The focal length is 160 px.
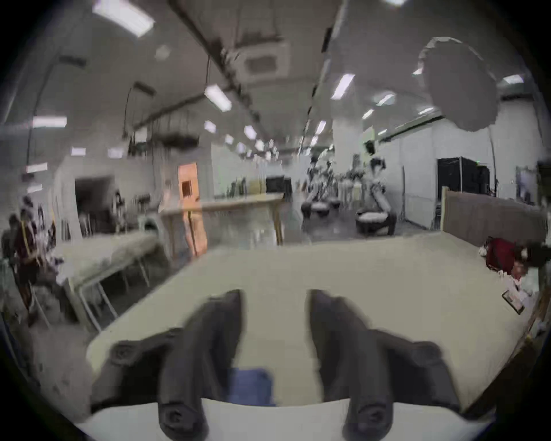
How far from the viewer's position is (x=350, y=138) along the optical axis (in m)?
5.170

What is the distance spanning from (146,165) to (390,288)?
8.864 metres

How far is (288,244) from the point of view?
103.17 inches

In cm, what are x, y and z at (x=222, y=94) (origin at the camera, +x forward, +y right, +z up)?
(324.2, -138.4, 326.4)

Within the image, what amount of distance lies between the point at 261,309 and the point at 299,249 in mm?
598

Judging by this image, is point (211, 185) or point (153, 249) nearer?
point (153, 249)

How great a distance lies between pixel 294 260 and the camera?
3.075 feet

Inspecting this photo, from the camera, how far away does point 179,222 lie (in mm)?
2499

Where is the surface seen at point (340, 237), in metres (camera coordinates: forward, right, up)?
(2.580, 1.082, -0.267)

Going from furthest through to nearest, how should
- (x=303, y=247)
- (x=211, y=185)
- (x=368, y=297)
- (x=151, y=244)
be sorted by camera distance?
(x=211, y=185), (x=151, y=244), (x=303, y=247), (x=368, y=297)

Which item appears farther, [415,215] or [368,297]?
[415,215]

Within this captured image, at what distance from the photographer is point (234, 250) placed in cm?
116.5

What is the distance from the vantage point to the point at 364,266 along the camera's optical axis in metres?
0.740

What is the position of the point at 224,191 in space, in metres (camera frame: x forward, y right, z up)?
(7.454, -2.460, 1.401)

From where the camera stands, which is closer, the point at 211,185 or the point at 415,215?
the point at 415,215

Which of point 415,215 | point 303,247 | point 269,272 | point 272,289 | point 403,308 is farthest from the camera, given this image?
point 415,215

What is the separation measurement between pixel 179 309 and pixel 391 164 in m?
4.400

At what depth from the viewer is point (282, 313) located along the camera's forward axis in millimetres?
511

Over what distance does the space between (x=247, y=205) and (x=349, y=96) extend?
6.329m

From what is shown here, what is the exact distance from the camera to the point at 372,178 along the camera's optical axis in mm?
2213

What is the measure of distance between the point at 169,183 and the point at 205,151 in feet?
7.741

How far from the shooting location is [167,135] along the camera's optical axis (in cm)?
496.0

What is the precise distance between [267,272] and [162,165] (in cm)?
793.0
